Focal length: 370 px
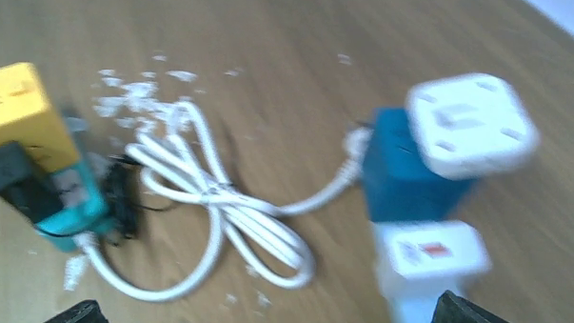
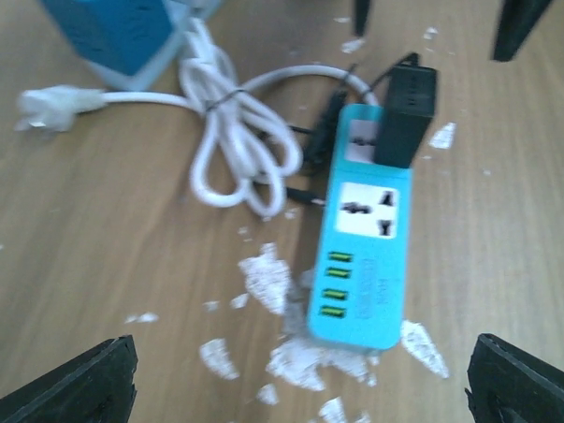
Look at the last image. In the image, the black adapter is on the right.
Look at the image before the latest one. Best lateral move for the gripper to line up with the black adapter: left.
